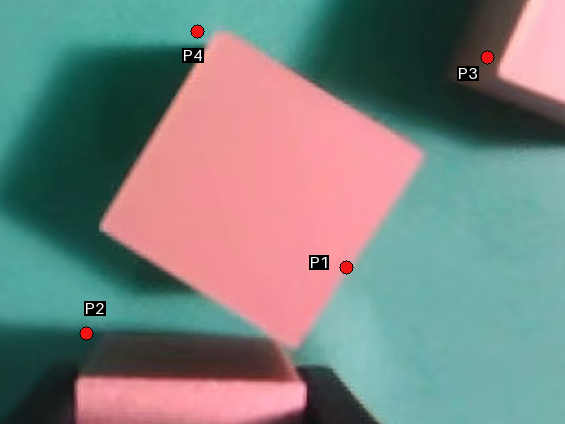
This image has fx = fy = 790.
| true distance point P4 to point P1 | 4.8cm. |
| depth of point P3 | 10.6cm. |
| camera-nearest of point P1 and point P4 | Point P1. |
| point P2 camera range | 13.2cm. |
